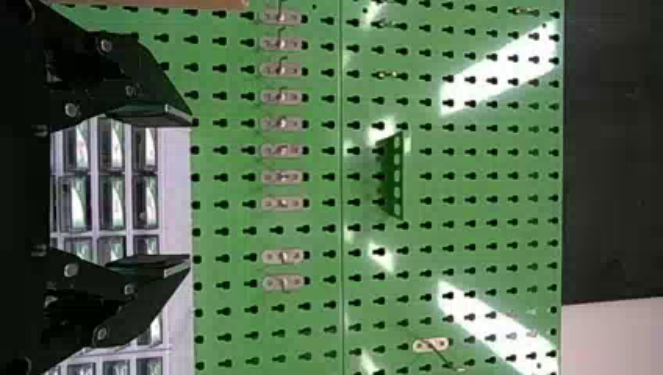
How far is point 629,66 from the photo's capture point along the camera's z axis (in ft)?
4.263

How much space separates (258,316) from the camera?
0.696 metres

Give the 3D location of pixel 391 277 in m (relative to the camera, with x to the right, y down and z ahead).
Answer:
(0.129, 0.191, 0.742)

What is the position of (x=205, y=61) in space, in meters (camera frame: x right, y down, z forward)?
(-0.256, -0.259, 0.673)

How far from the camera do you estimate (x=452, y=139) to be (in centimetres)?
76.1

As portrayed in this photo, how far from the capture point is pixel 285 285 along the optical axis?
701 mm

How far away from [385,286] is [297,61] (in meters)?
0.517

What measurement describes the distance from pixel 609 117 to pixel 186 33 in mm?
1498

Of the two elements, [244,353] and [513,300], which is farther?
[513,300]

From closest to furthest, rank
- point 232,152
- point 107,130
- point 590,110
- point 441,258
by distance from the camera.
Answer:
point 107,130 → point 232,152 → point 441,258 → point 590,110

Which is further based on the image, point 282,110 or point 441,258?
point 441,258

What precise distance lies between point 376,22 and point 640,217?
1322 mm

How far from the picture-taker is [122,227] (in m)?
0.495

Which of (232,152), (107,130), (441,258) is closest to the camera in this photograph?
(107,130)

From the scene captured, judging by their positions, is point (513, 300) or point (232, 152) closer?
point (232, 152)

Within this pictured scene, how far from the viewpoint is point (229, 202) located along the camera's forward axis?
26.84 inches

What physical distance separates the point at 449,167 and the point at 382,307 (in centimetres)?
34.4

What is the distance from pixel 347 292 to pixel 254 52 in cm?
54.1

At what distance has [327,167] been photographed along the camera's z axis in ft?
2.346

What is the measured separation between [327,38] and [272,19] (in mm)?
118

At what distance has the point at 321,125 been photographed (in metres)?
0.715

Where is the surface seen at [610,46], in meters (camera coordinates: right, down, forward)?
(1.072, -0.560, 1.290)

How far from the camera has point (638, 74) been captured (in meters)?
1.313
